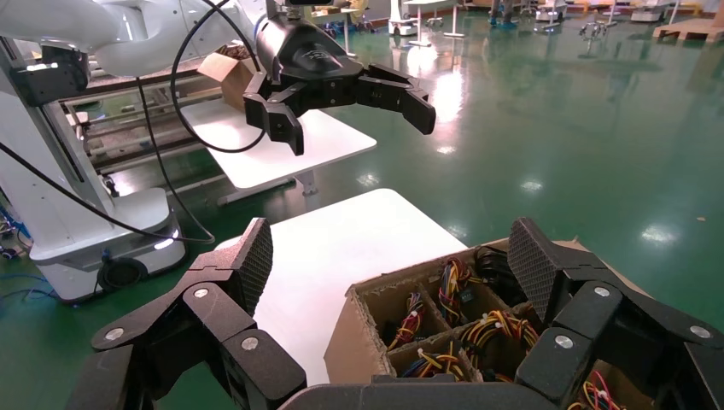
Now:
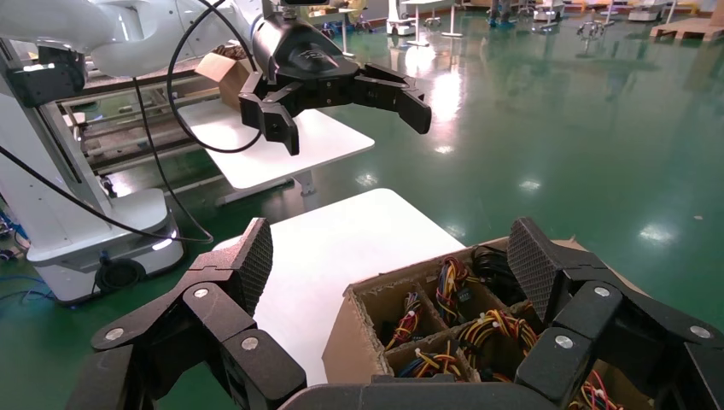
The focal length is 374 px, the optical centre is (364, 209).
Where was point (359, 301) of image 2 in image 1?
[362, 302]
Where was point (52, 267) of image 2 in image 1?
[55, 266]
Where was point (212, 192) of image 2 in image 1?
[214, 192]
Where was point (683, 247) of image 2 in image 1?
[685, 248]
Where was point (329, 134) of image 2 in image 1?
[331, 134]
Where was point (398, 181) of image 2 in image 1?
[400, 181]
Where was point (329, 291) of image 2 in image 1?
[331, 292]
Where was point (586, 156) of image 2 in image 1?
[589, 157]
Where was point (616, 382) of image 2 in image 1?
[619, 383]
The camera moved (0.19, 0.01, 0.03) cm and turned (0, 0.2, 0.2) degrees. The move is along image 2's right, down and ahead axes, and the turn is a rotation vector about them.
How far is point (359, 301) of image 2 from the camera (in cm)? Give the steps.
Match in image 1: (362, 302)
Lens distortion: small
With the camera's turn undone = (362, 302) rotated by (0, -0.2, -0.2) degrees = (361, 302)
Disparity in x = 361 - 359 = 2 px, too small to triangulate
Depth: about 47.2 cm
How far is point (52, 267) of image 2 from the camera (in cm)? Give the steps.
Match in image 1: (55, 266)
Lens distortion: small
With the camera's turn undone = (55, 266) rotated by (0, -0.2, -0.2) degrees = (53, 267)
Disparity in x = 53 - 52 = 1 px, too small to triangulate
Depth: about 156.2 cm
